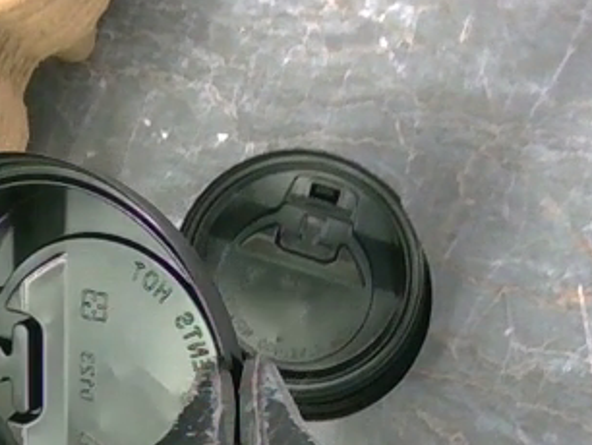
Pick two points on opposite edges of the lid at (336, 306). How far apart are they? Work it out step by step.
Real size ≈ 9.8 cm
Endpoints: (261, 155), (381, 395)
Size in the image = sqrt((381 - 261)^2 + (395 - 155)^2) = 268 px
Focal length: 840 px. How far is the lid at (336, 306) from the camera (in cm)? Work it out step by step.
Depth = focal length * real size / size in the image = 840 * 9.8 / 268 = 30.7 cm
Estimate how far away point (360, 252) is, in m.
0.309
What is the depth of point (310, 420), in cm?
31.3
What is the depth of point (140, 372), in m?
0.167
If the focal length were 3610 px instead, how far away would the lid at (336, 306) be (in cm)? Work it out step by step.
Depth = focal length * real size / size in the image = 3610 * 9.8 / 268 = 132.0 cm
